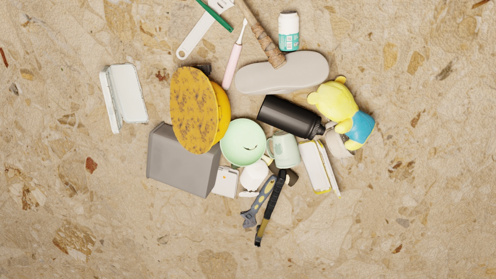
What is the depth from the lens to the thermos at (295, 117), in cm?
106.3
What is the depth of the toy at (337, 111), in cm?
99.8
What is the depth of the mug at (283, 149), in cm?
112.8
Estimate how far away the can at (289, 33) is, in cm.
95.9
